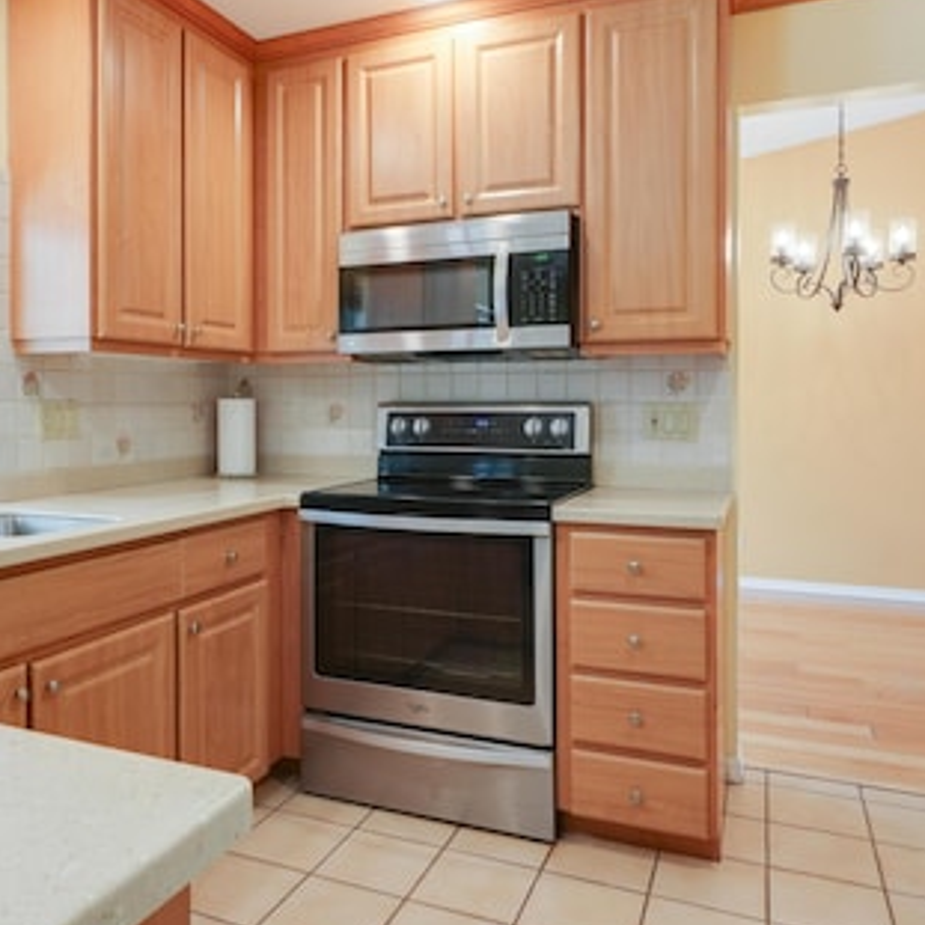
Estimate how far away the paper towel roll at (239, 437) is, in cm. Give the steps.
Endpoints: (236, 397), (236, 478)
Actual size ≈ 28.6 cm
Size in the image = 478 − 397 = 81 px
Focal length ≈ 890 px
Distance = focal length × actual size ÷ size in the image = 890 × 28.6 ÷ 81 = 314.2 cm
